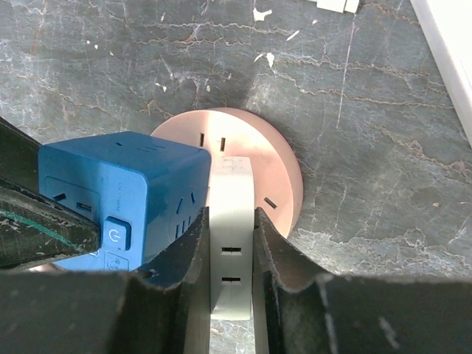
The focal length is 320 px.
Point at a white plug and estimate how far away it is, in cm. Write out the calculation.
Pixel: (231, 184)
Endpoints: (231, 157), (231, 319)
Span in pixels = 319 - 157 = 162 px
Real span ~ 6.6 cm
Distance from the camera = focal length * real span / span in pixels = 320 * 6.6 / 162 = 13.0 cm
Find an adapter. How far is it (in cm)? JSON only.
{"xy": [127, 177], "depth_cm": 12.6}
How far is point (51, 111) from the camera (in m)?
0.246
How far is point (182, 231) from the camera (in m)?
0.157
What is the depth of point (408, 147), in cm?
17.1
